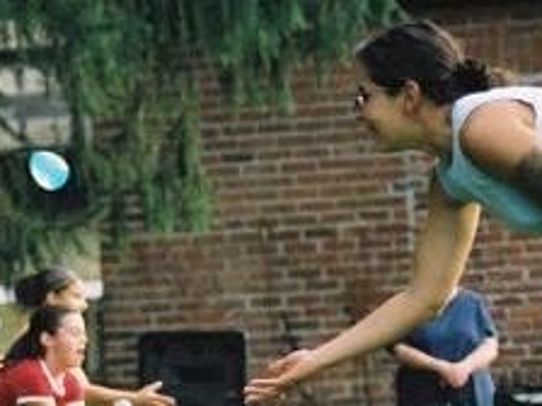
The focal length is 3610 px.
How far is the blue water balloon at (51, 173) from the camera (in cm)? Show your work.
Endpoints: (28, 170), (71, 170)
Physical span ≈ 25.7 cm
Apparent span = 71 - 28 = 43 px
Distance from the camera = focal length * physical span / apparent span = 3610 * 25.7 / 43 = 2157.6 cm
